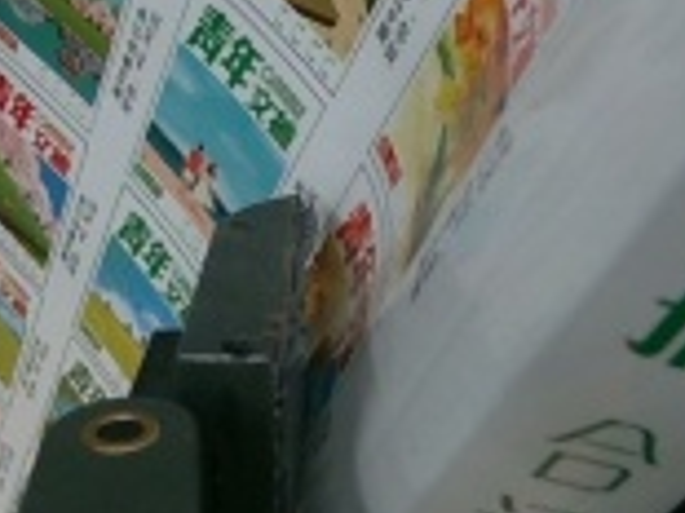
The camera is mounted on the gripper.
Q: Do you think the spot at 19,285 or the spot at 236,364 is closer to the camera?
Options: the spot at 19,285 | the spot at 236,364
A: the spot at 236,364
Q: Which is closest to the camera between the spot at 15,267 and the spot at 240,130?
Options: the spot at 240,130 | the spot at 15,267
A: the spot at 240,130
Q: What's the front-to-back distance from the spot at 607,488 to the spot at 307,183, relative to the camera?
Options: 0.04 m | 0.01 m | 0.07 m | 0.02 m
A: 0.04 m
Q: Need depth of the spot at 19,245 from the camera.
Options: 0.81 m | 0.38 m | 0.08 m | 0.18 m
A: 0.18 m
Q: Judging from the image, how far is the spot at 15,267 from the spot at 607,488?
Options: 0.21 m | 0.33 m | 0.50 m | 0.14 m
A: 0.14 m
